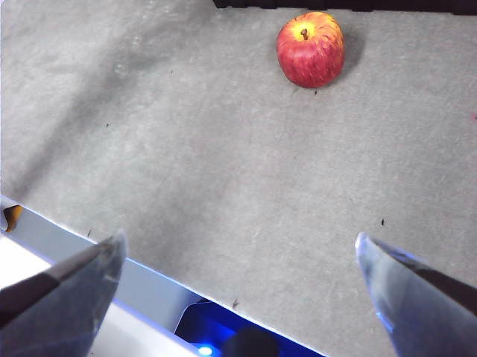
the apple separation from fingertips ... 10.5 inches.
